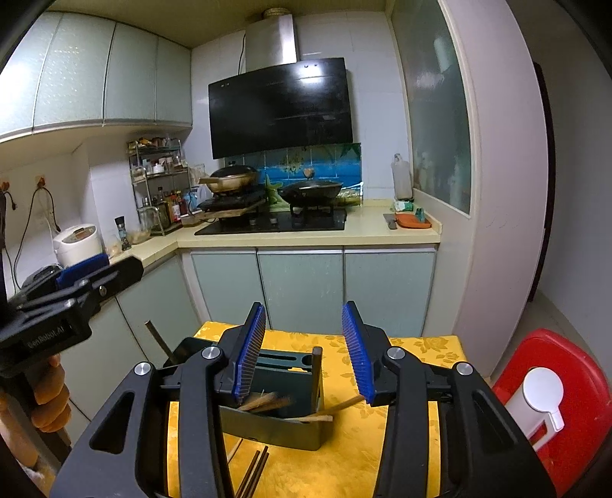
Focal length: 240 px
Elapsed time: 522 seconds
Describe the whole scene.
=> This is a kitchen with pale cabinets, a light countertop and a black stove holding pans under a range hood. In the foreground, black gripper jaws with blue pads reach toward a table with a yellow patterned cover, where a dark container and some utensils sit. A red chair with a white pitcher on it is at the right, and part of a hand holding another gripper shows at the left.
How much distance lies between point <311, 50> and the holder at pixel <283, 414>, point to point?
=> It's about 167.7 cm.
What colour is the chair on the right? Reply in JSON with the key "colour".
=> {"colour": "red"}
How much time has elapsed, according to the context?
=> The elapsed time is 522 seconds.
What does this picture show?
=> It shows a gripper's view of a kitchen, with a dark container and utensils on a yellow-covered table in front of a counter and stove.
